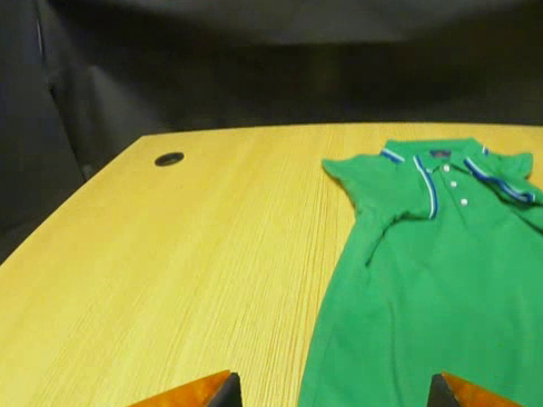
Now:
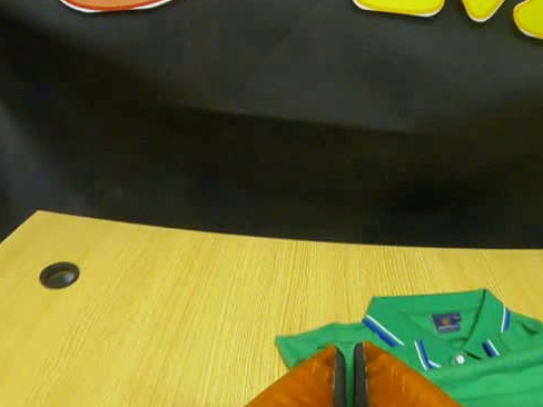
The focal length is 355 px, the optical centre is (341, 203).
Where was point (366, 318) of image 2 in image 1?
[383, 151]
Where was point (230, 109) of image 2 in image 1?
[283, 42]
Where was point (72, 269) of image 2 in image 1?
[178, 155]
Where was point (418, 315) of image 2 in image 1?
[420, 150]
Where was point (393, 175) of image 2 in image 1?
[395, 73]
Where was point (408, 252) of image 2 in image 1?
[416, 127]
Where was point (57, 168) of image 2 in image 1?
[156, 101]
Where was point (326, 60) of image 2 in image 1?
[339, 5]
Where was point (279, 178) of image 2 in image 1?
[320, 83]
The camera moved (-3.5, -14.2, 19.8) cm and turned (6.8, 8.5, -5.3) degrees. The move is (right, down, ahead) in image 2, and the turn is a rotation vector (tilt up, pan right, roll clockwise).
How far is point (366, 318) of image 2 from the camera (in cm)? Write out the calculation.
In image 1: (383, 151)
Lens distortion: too large to triangulate
Depth by eye ≈ 32.2 cm
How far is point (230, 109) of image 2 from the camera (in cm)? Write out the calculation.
In image 1: (283, 42)
Lens distortion: too large to triangulate
Depth by eye ≈ 36.5 cm
